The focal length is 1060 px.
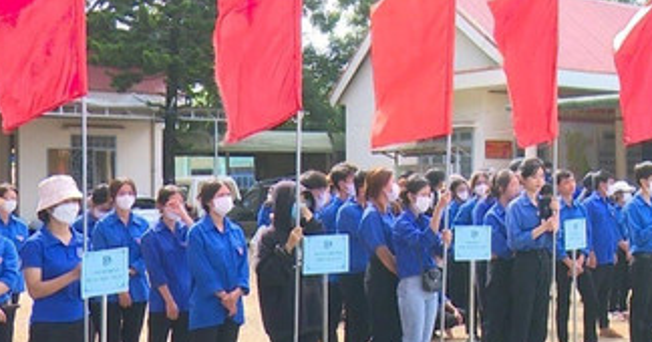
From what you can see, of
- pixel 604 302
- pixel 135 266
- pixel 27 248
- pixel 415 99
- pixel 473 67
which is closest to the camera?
pixel 27 248

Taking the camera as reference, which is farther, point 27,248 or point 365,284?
point 365,284

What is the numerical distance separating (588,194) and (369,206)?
13.3 ft

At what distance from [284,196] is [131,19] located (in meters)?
21.3

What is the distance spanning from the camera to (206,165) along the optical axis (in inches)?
1437

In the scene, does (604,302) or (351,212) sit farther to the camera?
(604,302)

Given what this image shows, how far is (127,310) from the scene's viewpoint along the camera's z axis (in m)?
8.12

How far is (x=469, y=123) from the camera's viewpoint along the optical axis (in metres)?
26.5

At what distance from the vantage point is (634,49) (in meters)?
8.33

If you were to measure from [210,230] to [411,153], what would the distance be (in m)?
16.9

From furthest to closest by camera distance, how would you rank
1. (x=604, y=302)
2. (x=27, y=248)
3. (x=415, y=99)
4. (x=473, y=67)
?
(x=473, y=67) → (x=604, y=302) → (x=415, y=99) → (x=27, y=248)

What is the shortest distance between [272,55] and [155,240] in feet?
6.47

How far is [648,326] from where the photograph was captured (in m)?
8.63

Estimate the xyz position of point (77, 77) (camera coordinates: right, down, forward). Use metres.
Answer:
(-1.27, -0.48, 5.49)

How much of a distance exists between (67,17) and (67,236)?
118 centimetres

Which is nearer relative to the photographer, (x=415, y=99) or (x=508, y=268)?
(x=415, y=99)

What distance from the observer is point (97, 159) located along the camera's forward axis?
27831 mm

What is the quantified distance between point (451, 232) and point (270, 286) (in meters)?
1.54

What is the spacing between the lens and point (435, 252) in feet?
24.0

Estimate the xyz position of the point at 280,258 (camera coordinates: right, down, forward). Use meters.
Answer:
(-0.27, 0.53, 6.46)

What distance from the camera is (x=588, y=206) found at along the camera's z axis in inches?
379

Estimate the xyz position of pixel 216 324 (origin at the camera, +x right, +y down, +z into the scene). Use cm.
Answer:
(-71, 100, 690)

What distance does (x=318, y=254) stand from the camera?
6.30m
